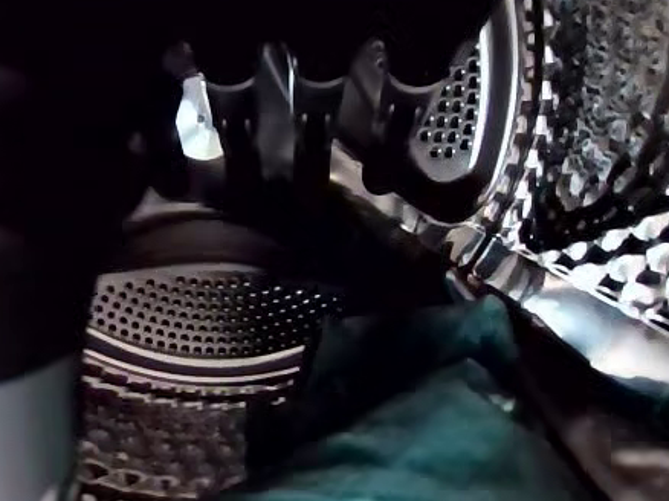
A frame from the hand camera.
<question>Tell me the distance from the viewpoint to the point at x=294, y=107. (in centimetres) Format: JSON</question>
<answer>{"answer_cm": 13}</answer>
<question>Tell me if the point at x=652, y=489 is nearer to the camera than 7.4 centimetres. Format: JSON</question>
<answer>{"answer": false}</answer>
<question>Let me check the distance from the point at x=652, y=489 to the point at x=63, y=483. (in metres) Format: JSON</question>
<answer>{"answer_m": 0.15}</answer>
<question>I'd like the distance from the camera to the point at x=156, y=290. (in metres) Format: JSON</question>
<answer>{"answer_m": 0.50}</answer>
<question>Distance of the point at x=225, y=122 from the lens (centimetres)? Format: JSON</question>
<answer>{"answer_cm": 13}</answer>
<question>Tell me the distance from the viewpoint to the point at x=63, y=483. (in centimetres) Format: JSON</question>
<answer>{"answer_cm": 9}</answer>
